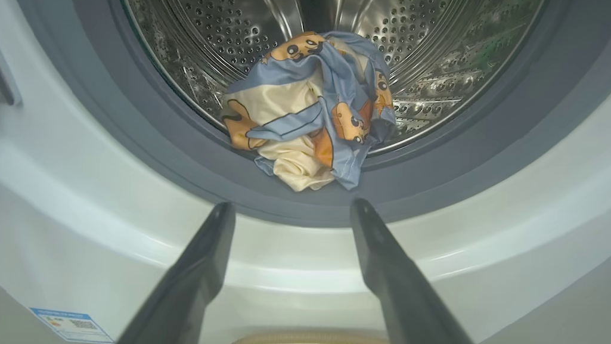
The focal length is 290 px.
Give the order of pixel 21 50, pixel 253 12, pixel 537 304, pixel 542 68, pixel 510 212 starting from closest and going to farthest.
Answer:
1. pixel 21 50
2. pixel 542 68
3. pixel 510 212
4. pixel 537 304
5. pixel 253 12

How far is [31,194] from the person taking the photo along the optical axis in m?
0.18

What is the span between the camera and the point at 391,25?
450mm

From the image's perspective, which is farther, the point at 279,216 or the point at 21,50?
the point at 279,216

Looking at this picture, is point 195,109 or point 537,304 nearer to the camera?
point 195,109

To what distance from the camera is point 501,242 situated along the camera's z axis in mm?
242

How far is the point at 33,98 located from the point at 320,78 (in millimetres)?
182

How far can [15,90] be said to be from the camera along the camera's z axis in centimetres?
14.3

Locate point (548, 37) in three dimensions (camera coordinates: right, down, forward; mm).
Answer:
(148, -82, 169)

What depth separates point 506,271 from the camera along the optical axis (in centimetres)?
26.0

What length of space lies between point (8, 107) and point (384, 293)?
0.692 ft

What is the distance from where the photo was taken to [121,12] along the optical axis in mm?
158

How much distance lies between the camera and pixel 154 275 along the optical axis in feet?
0.80

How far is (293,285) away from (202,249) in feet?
0.69

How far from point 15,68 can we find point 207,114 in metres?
0.12

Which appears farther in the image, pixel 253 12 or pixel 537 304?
pixel 253 12

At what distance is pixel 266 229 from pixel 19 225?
0.576 ft

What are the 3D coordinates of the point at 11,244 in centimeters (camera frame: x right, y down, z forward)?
(-22.6, 5.6, 21.1)

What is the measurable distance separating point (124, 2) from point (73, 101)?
0.07 meters

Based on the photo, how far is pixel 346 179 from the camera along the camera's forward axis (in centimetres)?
23.5

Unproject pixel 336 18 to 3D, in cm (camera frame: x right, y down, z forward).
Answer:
(4.9, -23.9, 43.7)

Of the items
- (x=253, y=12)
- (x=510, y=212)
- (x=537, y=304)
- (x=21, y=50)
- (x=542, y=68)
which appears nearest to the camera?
(x=21, y=50)

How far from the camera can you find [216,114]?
239 millimetres
